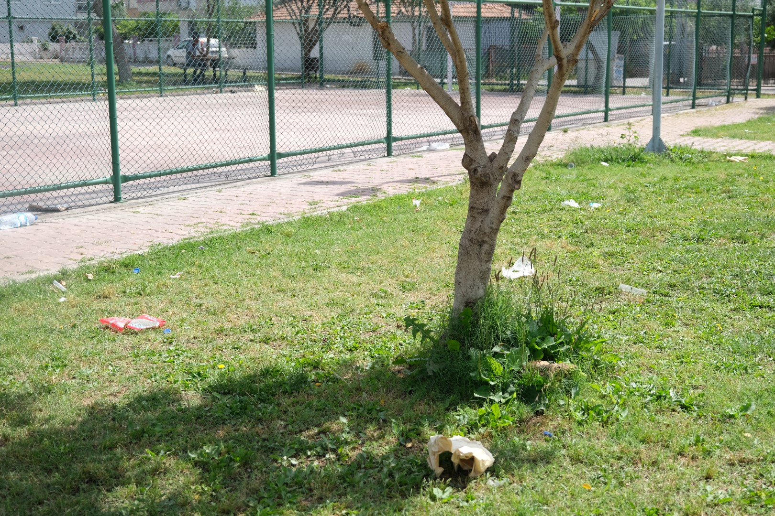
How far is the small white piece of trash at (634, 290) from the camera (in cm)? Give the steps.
Edge pixels: (619, 286), (646, 293)
Actual size ≈ 15.5 cm
Size in pixels = √((646 - 619)² + (293 - 286)²) = 28 px
Focal length ≈ 990 px
Distance = focal length × actual size / size in pixels = 990 × 15.5 / 28 = 548.0 cm
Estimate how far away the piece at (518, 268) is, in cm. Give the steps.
Edge pixels: (503, 276), (529, 260)
Actual size ≈ 18.0 cm
Size in pixels = √((529 - 503)² + (276 - 260)²) = 31 px
Distance = focal length × actual size / size in pixels = 990 × 18.0 / 31 = 574.8 cm
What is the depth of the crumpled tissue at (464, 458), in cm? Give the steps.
Edge pixels: (427, 459), (494, 459)
Actual size ≈ 21.2 cm
Size in pixels = 494 - 427 = 67 px
Distance = focal length × actual size / size in pixels = 990 × 21.2 / 67 = 313.3 cm
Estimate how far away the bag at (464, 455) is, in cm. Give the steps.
Edge pixels: (427, 458), (494, 458)
Actual size ≈ 21.2 cm
Size in pixels = 494 - 427 = 67 px
Distance = focal length × actual size / size in pixels = 990 × 21.2 / 67 = 313.3 cm
